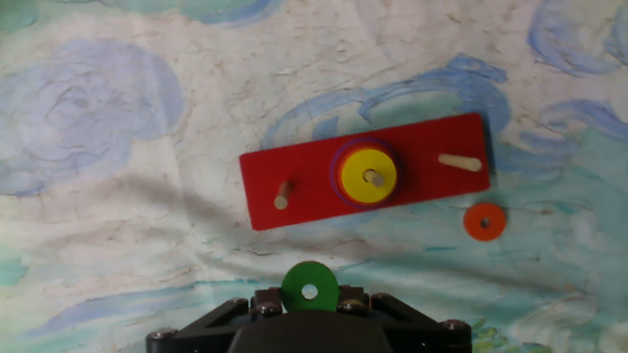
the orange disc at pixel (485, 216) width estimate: 1.2in
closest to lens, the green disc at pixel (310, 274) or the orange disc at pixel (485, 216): The green disc
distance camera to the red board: 12.9in
